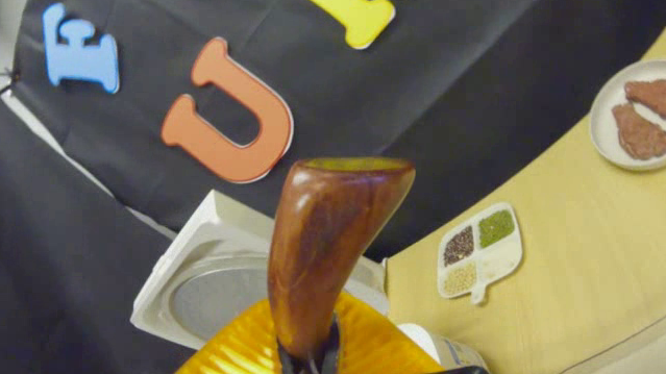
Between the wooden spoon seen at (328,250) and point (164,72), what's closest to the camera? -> The wooden spoon seen at (328,250) is nearer the lens.
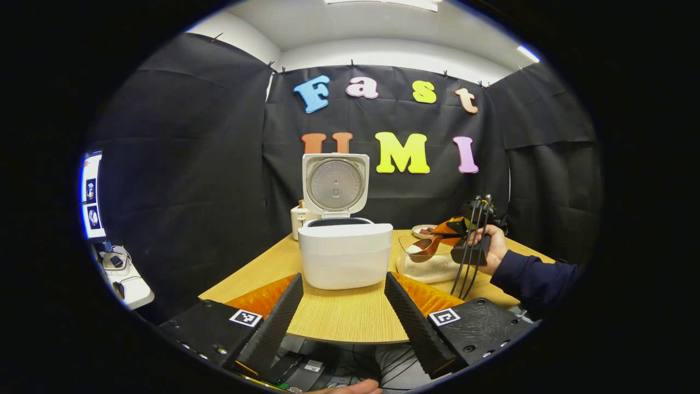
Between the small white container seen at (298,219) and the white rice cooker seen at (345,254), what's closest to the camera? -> The white rice cooker is nearer the lens.
